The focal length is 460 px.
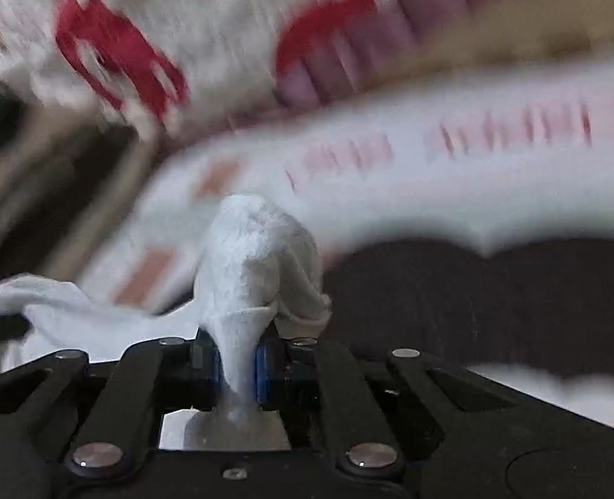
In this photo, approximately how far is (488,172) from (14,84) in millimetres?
472

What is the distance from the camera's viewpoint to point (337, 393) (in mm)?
79

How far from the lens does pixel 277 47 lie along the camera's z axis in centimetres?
39.5

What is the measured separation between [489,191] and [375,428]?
0.209 metres

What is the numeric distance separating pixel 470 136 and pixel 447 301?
12.8 cm

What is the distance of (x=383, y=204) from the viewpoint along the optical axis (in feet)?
0.955

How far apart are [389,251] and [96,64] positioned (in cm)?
48.9

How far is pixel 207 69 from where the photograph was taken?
454mm

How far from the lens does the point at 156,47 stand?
0.462 metres

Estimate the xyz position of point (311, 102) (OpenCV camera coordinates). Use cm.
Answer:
(0.7, -14.0, 43.0)

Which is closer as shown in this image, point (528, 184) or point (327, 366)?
point (327, 366)

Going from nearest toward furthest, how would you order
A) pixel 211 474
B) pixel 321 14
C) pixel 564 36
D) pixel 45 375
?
1. pixel 211 474
2. pixel 45 375
3. pixel 564 36
4. pixel 321 14

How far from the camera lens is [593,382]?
0.147 metres

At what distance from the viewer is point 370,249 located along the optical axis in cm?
26.9

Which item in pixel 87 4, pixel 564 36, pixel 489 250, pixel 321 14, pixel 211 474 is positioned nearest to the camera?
pixel 211 474

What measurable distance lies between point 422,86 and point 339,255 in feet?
0.575

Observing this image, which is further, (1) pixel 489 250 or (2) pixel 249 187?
(2) pixel 249 187

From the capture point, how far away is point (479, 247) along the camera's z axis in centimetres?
22.5

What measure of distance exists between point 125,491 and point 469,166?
0.263 meters

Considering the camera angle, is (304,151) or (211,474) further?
(304,151)

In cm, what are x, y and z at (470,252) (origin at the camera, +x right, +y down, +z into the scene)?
(8.3, 0.3, 22.6)

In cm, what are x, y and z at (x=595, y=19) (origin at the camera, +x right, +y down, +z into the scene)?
(20.8, -14.9, 24.7)

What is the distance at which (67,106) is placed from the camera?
19.26 inches
